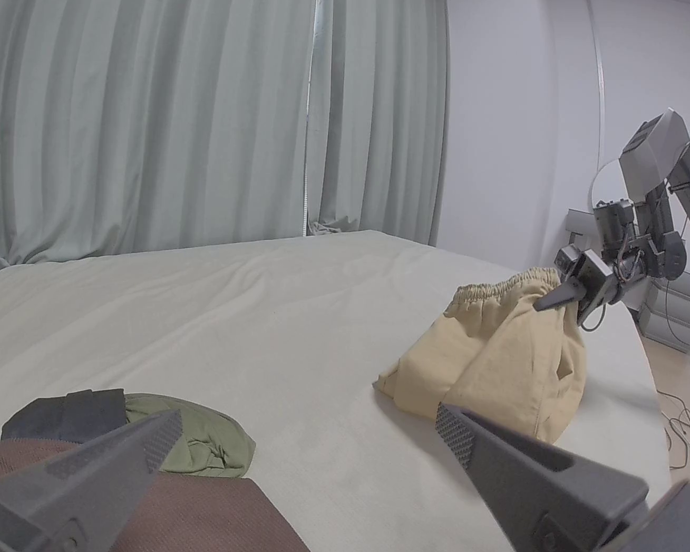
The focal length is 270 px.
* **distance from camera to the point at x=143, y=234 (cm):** 90
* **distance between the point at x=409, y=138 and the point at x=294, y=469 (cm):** 202
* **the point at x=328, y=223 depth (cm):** 156
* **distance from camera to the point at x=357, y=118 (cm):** 144
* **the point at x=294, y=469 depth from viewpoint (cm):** 24
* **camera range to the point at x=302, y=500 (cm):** 21
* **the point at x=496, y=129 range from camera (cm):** 182
